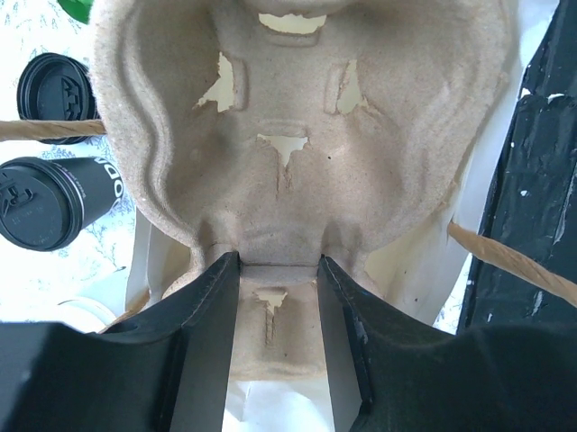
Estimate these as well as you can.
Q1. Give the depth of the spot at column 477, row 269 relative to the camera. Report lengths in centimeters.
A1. Roughly 39.2 centimeters from the viewpoint.

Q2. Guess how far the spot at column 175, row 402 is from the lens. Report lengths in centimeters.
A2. Around 6.2 centimeters.

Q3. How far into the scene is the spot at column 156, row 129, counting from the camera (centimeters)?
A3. Maybe 10.2 centimeters.

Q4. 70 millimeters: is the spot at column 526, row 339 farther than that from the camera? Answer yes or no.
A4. No

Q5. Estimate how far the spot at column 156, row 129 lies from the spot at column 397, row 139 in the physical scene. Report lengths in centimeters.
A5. Approximately 7.6 centimeters.

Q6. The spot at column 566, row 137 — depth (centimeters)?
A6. The camera is 33.6 centimeters from the spot at column 566, row 137.

